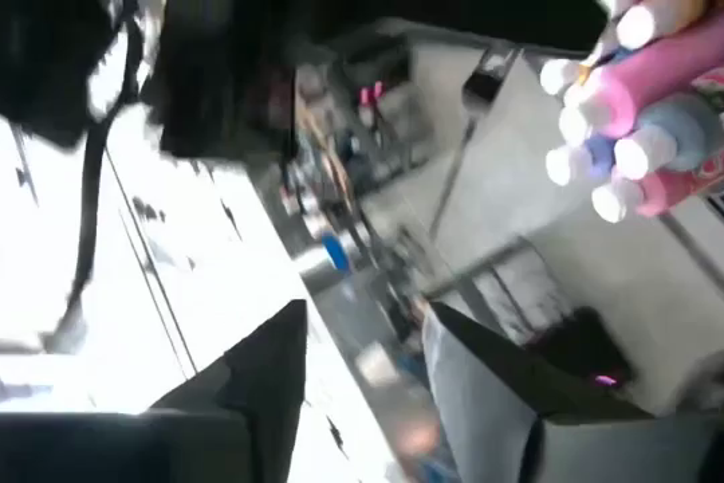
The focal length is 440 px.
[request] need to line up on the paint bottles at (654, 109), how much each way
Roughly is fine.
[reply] right by 196 millimetres / up by 43 millimetres
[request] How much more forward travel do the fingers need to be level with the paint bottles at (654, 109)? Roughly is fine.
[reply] approximately 195 millimetres
